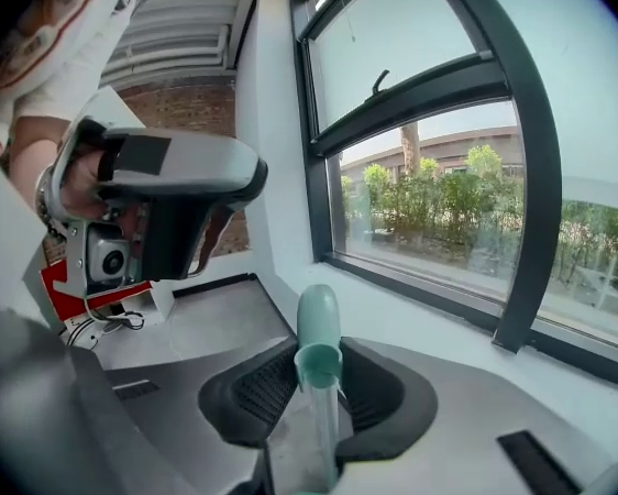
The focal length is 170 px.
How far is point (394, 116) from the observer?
1.383 ft

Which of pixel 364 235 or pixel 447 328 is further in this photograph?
pixel 364 235

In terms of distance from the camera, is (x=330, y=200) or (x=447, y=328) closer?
(x=447, y=328)

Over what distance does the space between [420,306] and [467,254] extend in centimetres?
22.3

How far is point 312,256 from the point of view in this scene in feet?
3.323

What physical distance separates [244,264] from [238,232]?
1.224 ft

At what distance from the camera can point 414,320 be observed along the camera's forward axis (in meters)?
0.403

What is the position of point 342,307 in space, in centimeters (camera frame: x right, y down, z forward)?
(11.3, 20.4, 53.5)

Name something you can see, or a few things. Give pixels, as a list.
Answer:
- dustpan [320,328]

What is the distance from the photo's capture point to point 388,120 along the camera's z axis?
17.85 inches

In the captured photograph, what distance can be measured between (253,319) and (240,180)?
1261mm

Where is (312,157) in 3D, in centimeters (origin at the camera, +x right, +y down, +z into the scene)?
(1.6, -50.4, 87.6)

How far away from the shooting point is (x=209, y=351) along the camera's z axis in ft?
2.780

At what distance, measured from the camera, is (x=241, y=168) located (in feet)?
0.220

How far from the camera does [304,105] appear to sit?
31.08 inches

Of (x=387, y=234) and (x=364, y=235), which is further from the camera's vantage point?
(x=364, y=235)

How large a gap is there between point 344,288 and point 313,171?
656 mm

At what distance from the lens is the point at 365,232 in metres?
0.782
